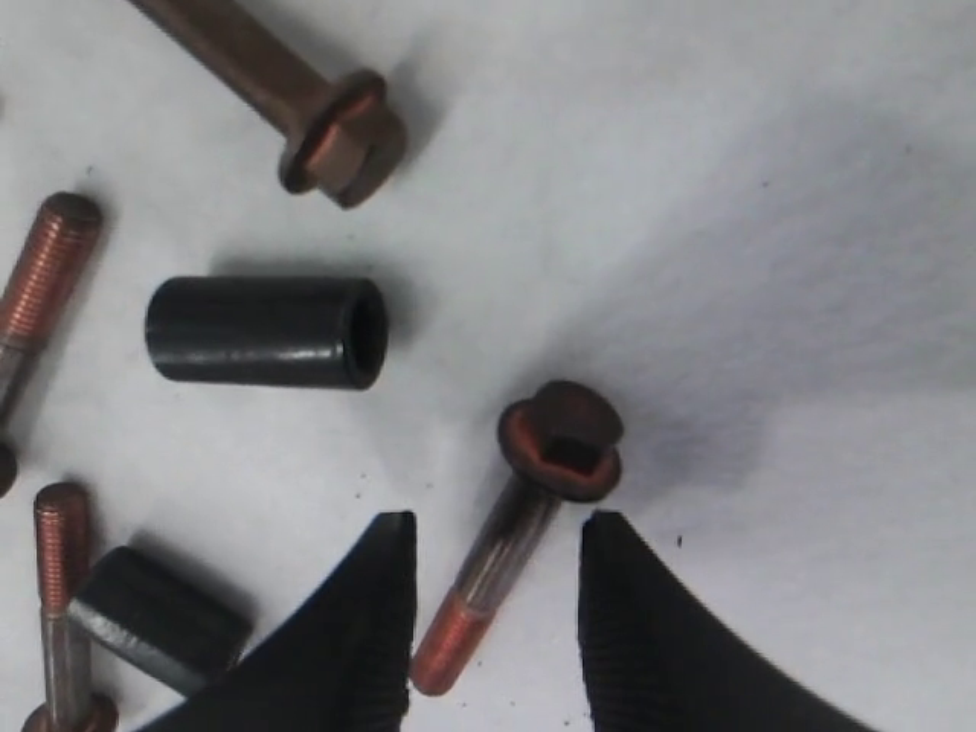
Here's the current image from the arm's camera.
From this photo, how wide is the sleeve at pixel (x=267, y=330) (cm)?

Around 1.7 cm.

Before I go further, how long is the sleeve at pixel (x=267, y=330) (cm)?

Around 3.7 cm.

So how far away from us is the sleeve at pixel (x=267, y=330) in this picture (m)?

Around 0.114 m.

